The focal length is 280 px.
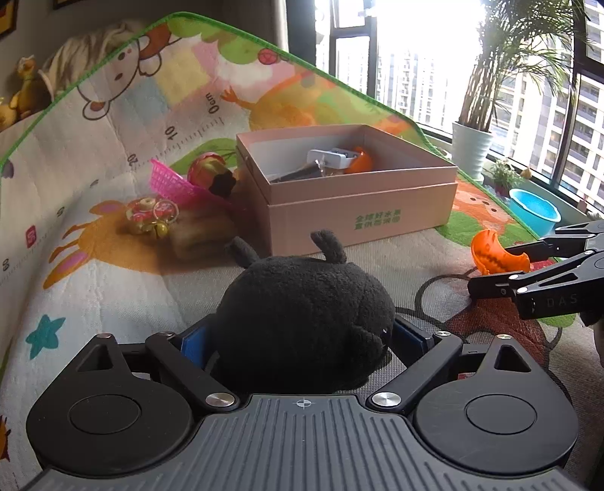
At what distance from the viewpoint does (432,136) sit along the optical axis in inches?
82.60

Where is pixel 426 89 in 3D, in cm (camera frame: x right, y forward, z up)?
(115.0, 214.2, 148.8)

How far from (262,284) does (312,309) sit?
2.3 centimetres

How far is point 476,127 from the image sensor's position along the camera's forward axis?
1501mm

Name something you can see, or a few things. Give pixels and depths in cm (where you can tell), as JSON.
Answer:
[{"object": "pink mesh basket", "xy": [172, 185]}, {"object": "tall potted palm", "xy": [471, 147], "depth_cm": 153.3}]

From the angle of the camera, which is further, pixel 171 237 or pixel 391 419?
pixel 171 237

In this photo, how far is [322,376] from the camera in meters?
0.095

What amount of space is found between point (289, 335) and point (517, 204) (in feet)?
5.500

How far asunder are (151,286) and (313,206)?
0.487ft

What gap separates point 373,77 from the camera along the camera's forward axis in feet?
8.127

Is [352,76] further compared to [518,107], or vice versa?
[352,76]

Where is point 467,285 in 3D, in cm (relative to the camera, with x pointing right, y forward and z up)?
(13.9, 21.0, -3.1)

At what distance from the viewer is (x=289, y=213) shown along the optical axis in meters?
0.214

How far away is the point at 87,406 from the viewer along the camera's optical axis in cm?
4.6

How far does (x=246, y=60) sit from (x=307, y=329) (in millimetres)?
574

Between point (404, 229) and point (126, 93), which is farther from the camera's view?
point (126, 93)

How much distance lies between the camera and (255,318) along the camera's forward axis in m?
0.101

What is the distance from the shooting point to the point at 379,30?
2.160 metres
